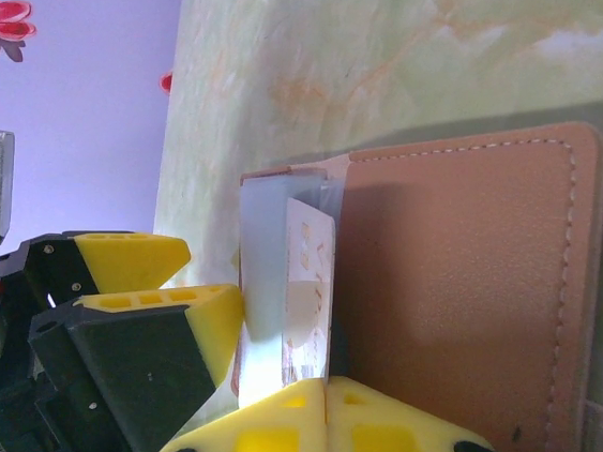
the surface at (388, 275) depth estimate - 100mm.
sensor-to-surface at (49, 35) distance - 539mm.
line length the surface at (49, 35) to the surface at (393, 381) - 623mm.
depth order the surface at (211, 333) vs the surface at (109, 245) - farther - The surface at (109, 245).
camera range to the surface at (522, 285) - 69mm.
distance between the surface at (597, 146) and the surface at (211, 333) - 131mm.
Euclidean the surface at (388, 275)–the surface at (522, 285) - 35mm.
